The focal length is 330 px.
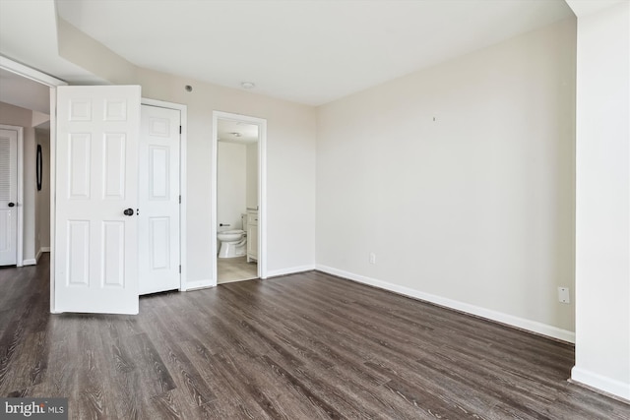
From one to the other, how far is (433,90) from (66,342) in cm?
388

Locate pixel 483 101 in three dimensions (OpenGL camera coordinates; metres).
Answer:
(1.53, 0.98, -2.99)

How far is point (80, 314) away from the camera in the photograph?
3.01m

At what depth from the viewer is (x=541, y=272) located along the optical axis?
2641mm

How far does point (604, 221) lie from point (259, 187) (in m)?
3.54

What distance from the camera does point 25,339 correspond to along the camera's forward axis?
8.03 ft

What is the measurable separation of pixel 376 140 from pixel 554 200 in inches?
78.9

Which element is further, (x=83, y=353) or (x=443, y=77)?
(x=443, y=77)

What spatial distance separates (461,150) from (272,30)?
2.02 meters

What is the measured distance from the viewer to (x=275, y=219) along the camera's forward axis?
15.0ft

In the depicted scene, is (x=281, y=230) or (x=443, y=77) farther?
(x=281, y=230)

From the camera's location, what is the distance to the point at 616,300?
1.84m

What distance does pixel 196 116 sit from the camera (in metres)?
3.87

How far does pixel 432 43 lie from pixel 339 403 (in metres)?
2.91

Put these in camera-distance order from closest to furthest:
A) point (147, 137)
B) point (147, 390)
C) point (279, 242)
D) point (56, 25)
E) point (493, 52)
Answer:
point (147, 390)
point (56, 25)
point (493, 52)
point (147, 137)
point (279, 242)

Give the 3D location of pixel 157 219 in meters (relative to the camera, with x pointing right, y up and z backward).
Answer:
(-1.74, -0.11, -3.65)

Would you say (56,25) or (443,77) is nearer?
(56,25)

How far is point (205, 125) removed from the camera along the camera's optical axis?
12.9 feet

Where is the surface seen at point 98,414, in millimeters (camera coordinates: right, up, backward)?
(-1057, -1001, -1612)

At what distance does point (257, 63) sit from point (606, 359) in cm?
358

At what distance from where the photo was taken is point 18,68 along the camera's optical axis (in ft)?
8.73

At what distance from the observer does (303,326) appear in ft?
9.17

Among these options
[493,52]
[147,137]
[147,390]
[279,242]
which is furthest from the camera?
[279,242]
